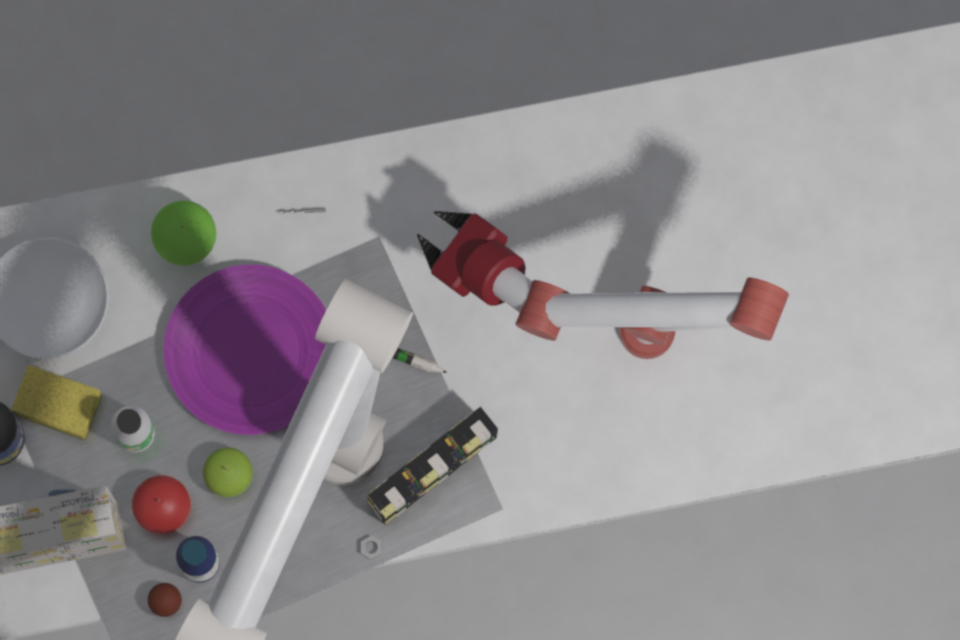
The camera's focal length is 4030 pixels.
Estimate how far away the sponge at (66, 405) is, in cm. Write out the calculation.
Actual size ≈ 10.1 cm
Opposite edges: (18, 389), (94, 415)
Size in the image = sqrt((94 - 18)^2 + (415 - 389)^2) = 80 px
Depth = focal length * actual size / size in the image = 4030 * 10.1 / 80 = 508.8 cm
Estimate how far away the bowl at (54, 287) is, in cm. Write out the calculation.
Actual size ≈ 15.1 cm
Opposite edges: (54, 238), (54, 357)
Size in the image = 357 - 238 = 119 px
Depth = focal length * actual size / size in the image = 4030 * 15.1 / 119 = 511.4 cm
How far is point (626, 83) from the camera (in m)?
5.894
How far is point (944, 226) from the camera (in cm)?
511.6
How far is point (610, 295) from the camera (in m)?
4.760
